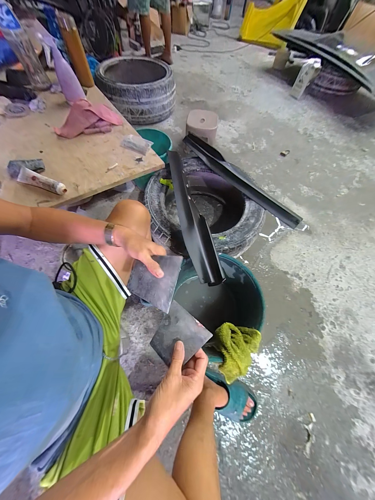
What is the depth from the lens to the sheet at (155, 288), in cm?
31.5
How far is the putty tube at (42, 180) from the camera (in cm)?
52.2
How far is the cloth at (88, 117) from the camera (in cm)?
64.7
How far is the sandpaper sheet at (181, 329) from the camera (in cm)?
31.9
